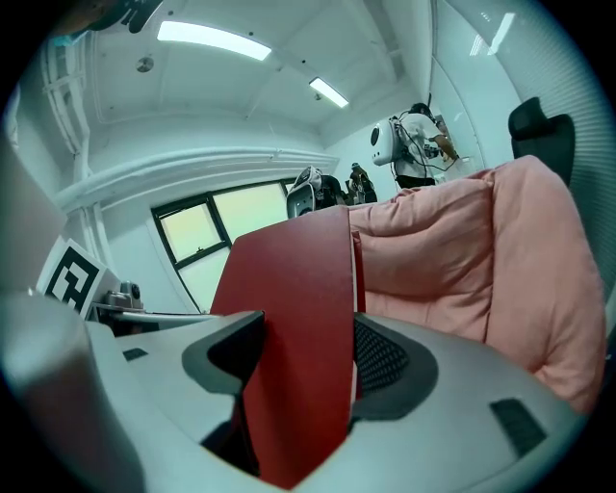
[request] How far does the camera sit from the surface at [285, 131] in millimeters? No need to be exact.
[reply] 2869
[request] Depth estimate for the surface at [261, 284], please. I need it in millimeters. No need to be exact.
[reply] 109
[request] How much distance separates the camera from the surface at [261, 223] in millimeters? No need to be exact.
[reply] 2690
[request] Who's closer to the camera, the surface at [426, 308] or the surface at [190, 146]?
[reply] surface at [426, 308]
